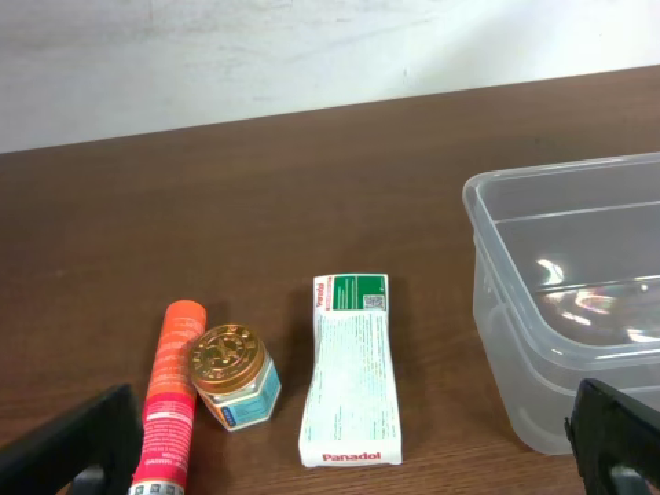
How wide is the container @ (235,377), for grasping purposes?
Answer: roughly 4.0 cm
